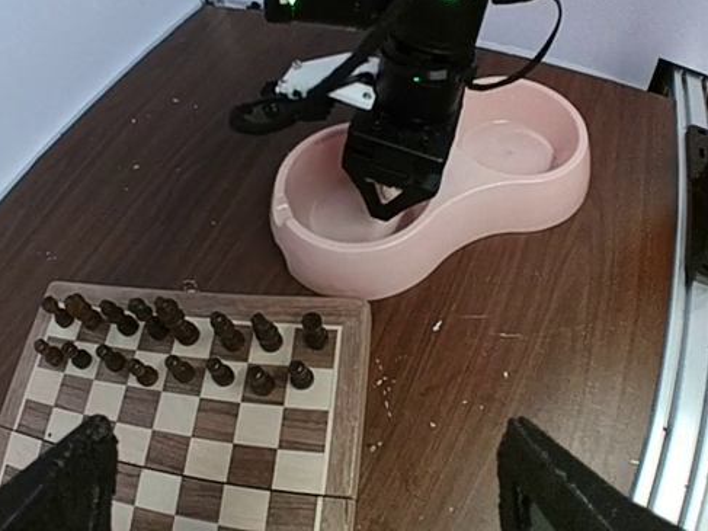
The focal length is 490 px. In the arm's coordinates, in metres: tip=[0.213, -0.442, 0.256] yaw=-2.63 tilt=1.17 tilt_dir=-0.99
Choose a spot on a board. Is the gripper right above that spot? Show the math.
Board: pixel (214, 457)
Where the gripper would land: (367, 525)
Gap right in the picture ≈ -0.098 m
Gap up in the picture ≈ 0.044 m
Picture right, in the arm's axes = (cos(yaw), sin(yaw)) = (cos(-2.63), sin(-2.63)) = (-0.872, -0.490)
Picture up, in the arm's axes = (-sin(yaw), cos(yaw)) = (0.490, -0.872)
Move = gap right × picture right + gap up × picture up = -0.098 × (-0.872, -0.490) + 0.044 × (0.490, -0.872) = (0.107, 0.010) m
New position = tip + move = (0.213, -0.442) + (0.107, 0.010) = (0.320, -0.432) m
Length of the move = √(0.107² + 0.010²) = 0.107 m
Lined up (within 0.02 m)? 0.107 ≥ 0.02, so no
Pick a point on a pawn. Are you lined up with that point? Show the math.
Pawn: pixel (221, 371)
Where the gripper would land: (367, 525)
Gap right in the picture ≈ -0.092 m
Gap up in the picture ≈ 0.100 m
Picture right, in the arm's axes = (cos(yaw), sin(yaw)) = (cos(-2.63), sin(-2.63)) = (-0.872, -0.490)
Picture up, in the arm's axes = (-sin(yaw), cos(yaw)) = (0.490, -0.872)
Move = gap right × picture right + gap up × picture up = -0.092 × (-0.872, -0.490) + 0.100 × (0.490, -0.872) = (0.129, -0.042) m
New position = tip + move = (0.213, -0.442) + (0.129, -0.042) = (0.342, -0.484) m
Length of the move = √(0.129² + (-0.042)²) = 0.136 m
Lined up (within 0.02 m)? 0.136 ≥ 0.02, so no
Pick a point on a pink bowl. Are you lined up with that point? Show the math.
Pink bowl: pixel (367, 250)
Where the gripper would land: (367, 525)
Gap right in the picture ≈ 0.011 m
Gap up in the picture ≈ 0.183 m
Picture right, in the arm's axes = (cos(yaw), sin(yaw)) = (cos(-2.63), sin(-2.63)) = (-0.872, -0.490)
Picture up, in the arm's axes = (-sin(yaw), cos(yaw)) = (0.490, -0.872)
Move = gap right × picture right + gap up × picture up = 0.011 × (-0.872, -0.490) + 0.183 × (0.490, -0.872) = (0.080, -0.165) m
New position = tip + move = (0.213, -0.442) + (0.080, -0.165) = (0.293, -0.607) m
Length of the move = √(0.080² + (-0.165)²) = 0.183 m
Lined up (within 0.02 m)? 0.183 ≥ 0.02, so no
